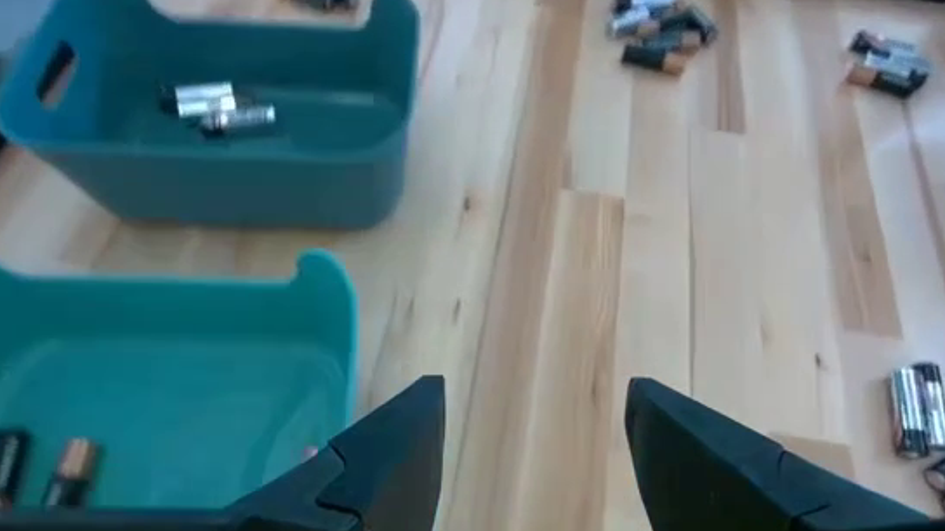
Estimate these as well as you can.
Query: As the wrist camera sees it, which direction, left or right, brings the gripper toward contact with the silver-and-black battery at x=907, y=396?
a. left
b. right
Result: b.
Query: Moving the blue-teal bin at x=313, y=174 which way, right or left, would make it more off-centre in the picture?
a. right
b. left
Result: b.
